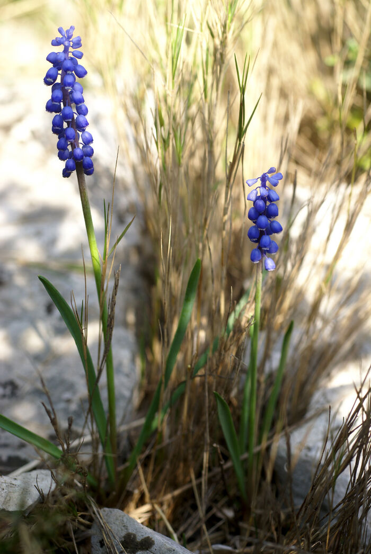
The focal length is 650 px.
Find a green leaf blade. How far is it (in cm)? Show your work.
Location: (230, 441)
Edges: (216, 392), (246, 501)
Apparent size = sqrt((246 - 216)^2 + (501 - 392)^2) = 113 px
Actual size: about 3.6 cm
Distance from the camera = focal length * actual size / apparent size = 650 * 3.6 / 113 = 20.7 cm
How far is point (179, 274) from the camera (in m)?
0.224
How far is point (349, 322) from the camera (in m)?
0.261
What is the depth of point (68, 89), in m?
0.175
